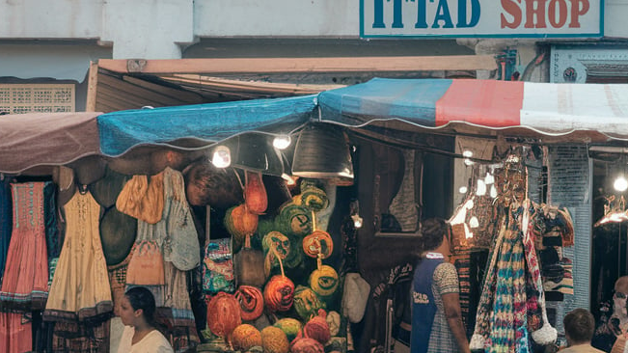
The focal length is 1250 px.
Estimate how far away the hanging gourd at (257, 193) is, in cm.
986.7
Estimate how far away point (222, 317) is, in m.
9.64
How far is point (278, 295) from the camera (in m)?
9.86
